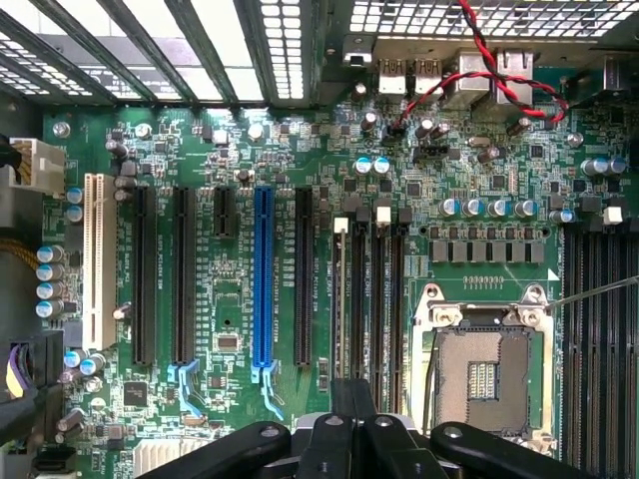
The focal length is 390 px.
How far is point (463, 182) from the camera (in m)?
0.208
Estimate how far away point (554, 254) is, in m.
0.209
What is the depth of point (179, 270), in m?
0.198
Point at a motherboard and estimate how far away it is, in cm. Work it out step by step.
Position in the image: (256, 256)
Edge pixels: (50, 289), (626, 276)
Size in pixels = √((626 − 50)² + (289 − 276)²) = 576 px
Physical size ≈ 29.9 cm
Distance from the camera = focal length × physical size ÷ size in pixels = 390 × 29.9 ÷ 576 = 20.2 cm
